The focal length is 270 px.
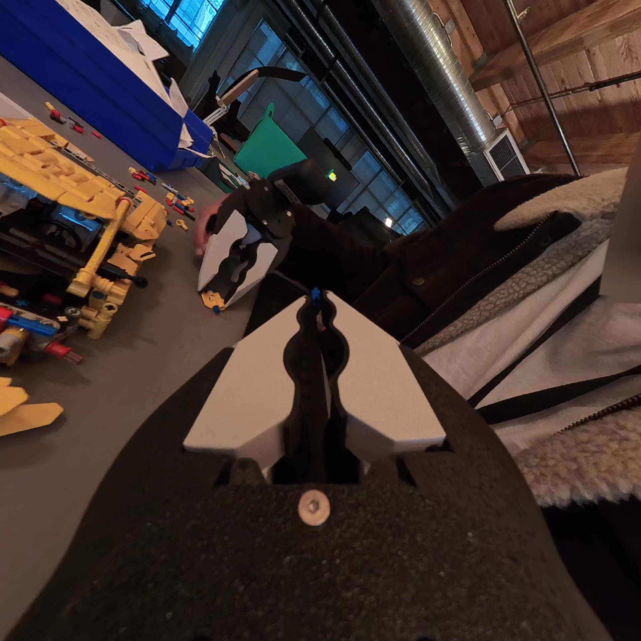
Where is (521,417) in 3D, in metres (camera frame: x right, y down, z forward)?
(0.166, 0.080, 0.222)

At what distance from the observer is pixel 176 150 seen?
426 millimetres

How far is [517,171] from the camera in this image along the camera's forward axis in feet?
10.91

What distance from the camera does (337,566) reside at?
0.04m

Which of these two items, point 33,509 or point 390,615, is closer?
point 390,615

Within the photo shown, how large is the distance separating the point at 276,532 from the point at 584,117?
4626 millimetres

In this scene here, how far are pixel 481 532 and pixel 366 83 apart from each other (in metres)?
6.19

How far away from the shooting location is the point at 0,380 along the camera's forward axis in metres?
0.10

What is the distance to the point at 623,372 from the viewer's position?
0.19 m

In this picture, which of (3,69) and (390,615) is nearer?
(390,615)

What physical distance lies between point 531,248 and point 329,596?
337 millimetres

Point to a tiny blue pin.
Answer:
(314, 297)

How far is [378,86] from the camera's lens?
176.04 inches

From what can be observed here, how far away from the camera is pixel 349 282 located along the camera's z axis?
0.49 m

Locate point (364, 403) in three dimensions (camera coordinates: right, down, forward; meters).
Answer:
(0.012, 0.023, 0.075)

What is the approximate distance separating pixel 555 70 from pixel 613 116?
739 mm

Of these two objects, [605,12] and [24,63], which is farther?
[605,12]

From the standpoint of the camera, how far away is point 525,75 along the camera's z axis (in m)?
3.04
